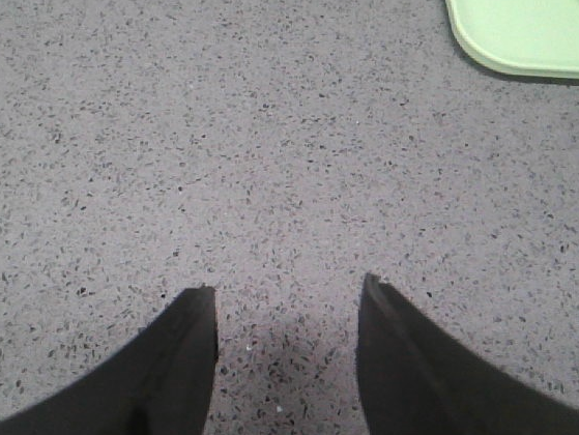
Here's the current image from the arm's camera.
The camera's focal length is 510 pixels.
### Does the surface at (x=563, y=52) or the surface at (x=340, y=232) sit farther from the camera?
The surface at (x=563, y=52).

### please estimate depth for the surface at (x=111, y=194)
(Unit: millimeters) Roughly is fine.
234 mm.

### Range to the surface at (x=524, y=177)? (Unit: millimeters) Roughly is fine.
262 mm.

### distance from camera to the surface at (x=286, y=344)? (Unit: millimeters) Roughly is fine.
211 mm.

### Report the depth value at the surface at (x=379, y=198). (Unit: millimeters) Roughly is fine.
247 mm.

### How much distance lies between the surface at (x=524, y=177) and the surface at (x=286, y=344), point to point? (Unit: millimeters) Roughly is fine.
150 mm.

